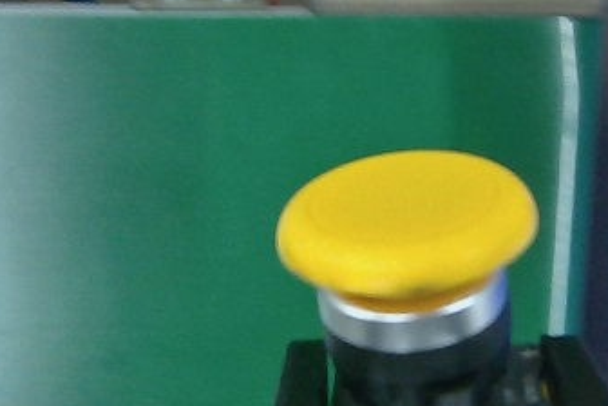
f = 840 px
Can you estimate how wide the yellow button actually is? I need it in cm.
Approximately 4.1 centimeters
